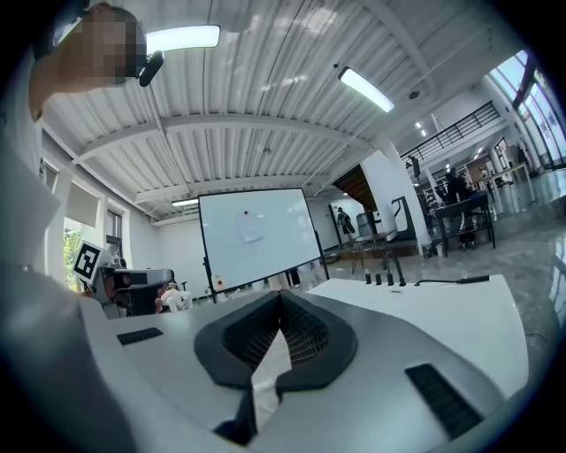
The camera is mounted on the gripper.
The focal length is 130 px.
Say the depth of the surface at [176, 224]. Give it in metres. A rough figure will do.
The estimated depth of the surface at [176, 224] from the camera is 3.7 m.
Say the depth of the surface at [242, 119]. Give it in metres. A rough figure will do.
The estimated depth of the surface at [242, 119] from the camera is 1.6 m.
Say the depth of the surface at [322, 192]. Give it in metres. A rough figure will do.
The estimated depth of the surface at [322, 192] from the camera is 5.3 m.
